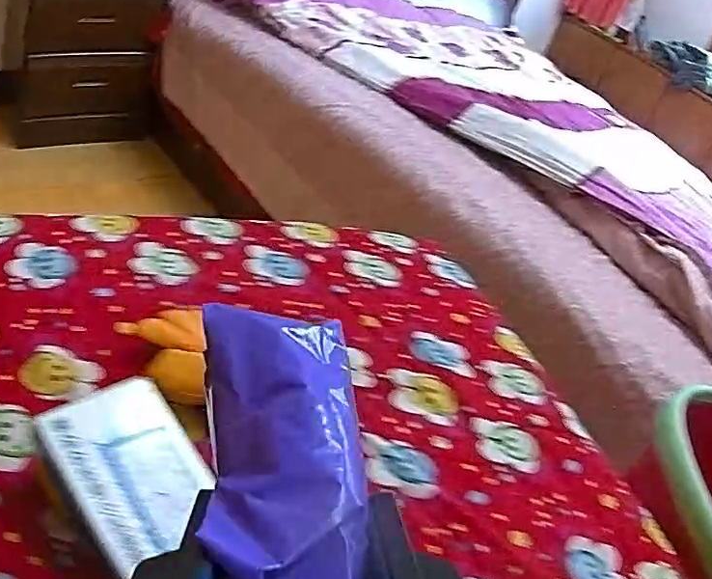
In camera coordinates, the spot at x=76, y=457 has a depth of 18.1 cm.
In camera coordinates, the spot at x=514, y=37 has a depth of 257.1 cm.
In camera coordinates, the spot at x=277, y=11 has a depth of 141.9 cm.
